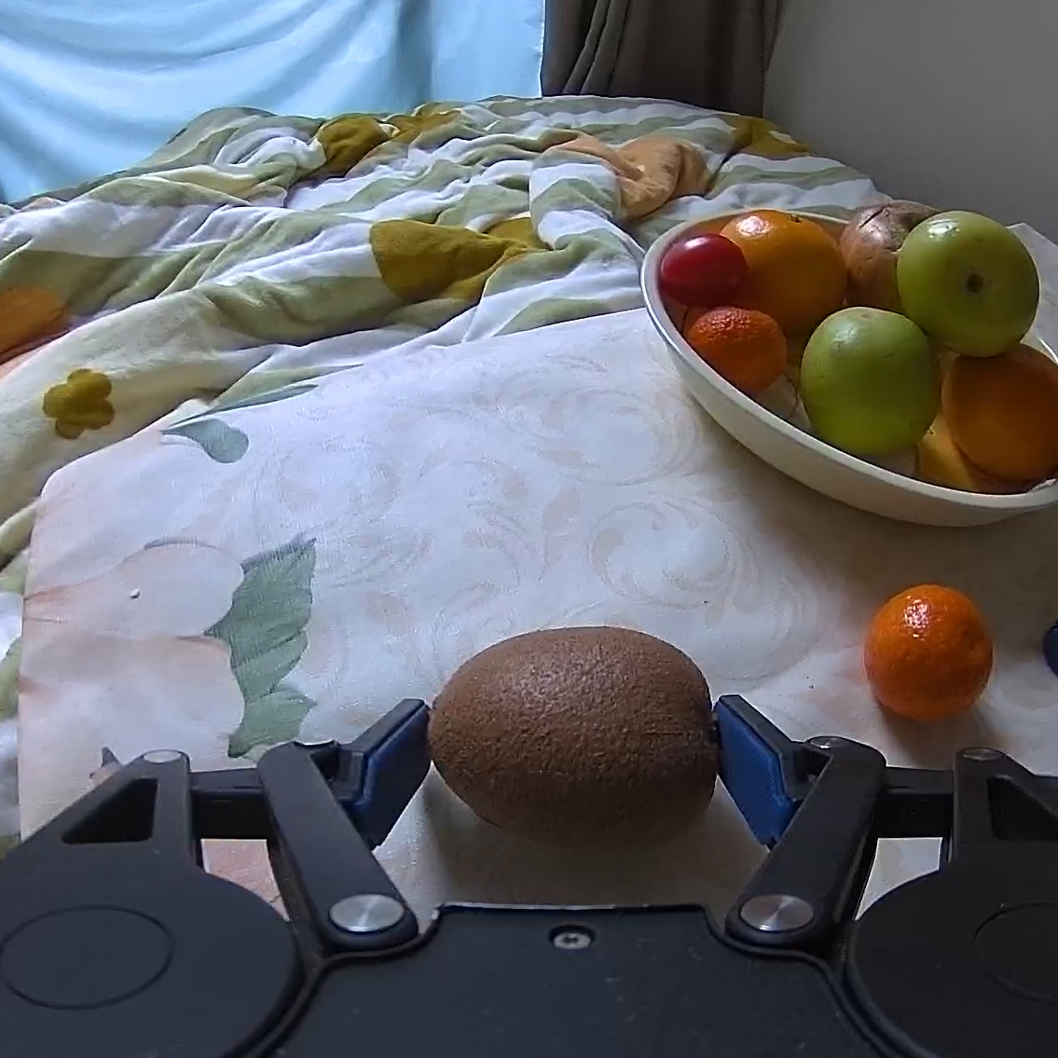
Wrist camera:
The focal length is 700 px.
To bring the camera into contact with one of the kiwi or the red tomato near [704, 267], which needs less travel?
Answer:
the kiwi
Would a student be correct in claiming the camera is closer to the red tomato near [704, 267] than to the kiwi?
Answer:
no
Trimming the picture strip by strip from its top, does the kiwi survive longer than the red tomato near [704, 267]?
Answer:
yes
